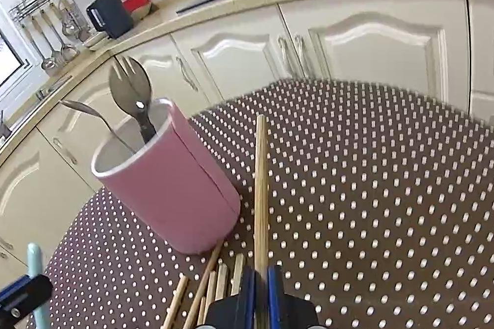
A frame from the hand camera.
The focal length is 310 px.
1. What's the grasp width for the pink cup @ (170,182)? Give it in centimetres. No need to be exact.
about 7 centimeters
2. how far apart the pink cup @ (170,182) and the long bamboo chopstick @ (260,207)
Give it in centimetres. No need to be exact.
about 9 centimeters
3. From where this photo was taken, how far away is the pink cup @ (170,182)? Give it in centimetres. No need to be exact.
about 20 centimeters
